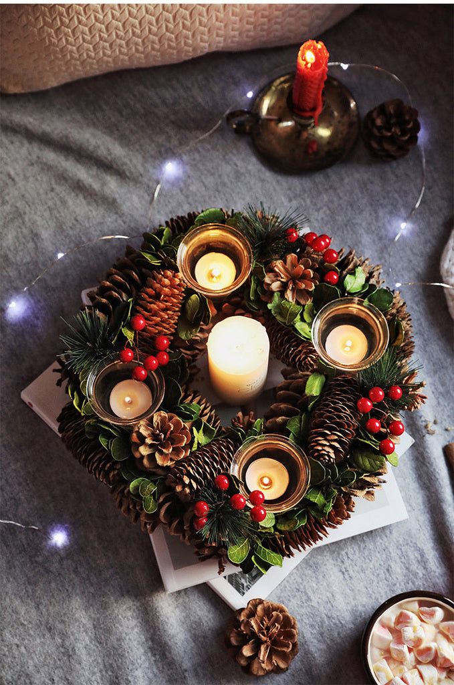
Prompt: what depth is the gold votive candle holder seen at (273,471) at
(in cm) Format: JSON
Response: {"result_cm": 87.8}

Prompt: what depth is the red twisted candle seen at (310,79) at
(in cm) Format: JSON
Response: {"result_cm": 100.4}

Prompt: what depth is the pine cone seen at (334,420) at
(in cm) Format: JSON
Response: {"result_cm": 86.9}

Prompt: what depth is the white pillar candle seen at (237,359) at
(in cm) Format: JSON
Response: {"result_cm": 89.0}

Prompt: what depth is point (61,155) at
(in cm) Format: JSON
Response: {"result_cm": 111.4}

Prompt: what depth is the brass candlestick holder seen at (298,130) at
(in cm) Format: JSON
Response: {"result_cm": 108.5}

